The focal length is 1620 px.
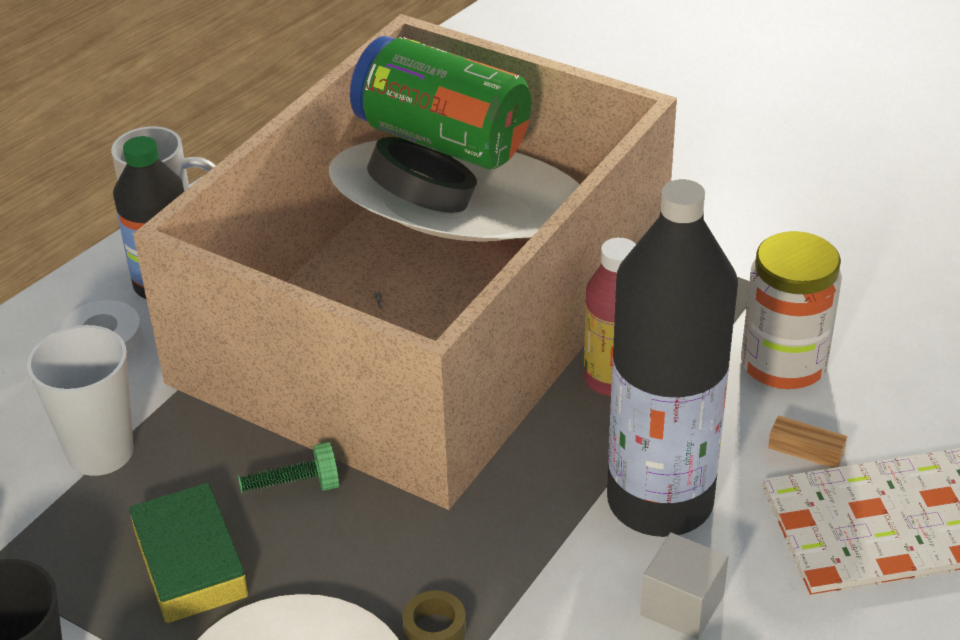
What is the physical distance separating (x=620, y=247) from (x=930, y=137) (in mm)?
524

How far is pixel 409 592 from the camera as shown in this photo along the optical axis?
1.259m

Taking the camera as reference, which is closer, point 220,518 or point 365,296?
point 220,518

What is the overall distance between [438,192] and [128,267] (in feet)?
1.118

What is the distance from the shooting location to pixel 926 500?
1308 millimetres

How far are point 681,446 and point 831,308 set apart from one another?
227 millimetres

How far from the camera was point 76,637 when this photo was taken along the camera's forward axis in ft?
4.054

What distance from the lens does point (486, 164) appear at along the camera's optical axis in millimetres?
1452

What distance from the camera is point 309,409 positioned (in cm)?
134.5

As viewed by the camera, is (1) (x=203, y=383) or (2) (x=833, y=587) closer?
(2) (x=833, y=587)

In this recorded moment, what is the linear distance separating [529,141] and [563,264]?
251 mm

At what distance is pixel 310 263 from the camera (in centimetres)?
156.2

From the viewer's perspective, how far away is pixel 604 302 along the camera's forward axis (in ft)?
4.443

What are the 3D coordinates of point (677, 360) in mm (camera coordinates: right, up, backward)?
(143, -29, -1169)

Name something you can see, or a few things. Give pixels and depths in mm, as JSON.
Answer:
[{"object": "jar", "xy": [441, 100], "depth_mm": 1437}, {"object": "block", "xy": [683, 585], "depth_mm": 1199}]

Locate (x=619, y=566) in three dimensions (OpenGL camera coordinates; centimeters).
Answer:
(11.0, -19.4, -127.6)

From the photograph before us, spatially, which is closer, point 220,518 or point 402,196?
point 220,518

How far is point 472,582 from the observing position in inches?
49.81
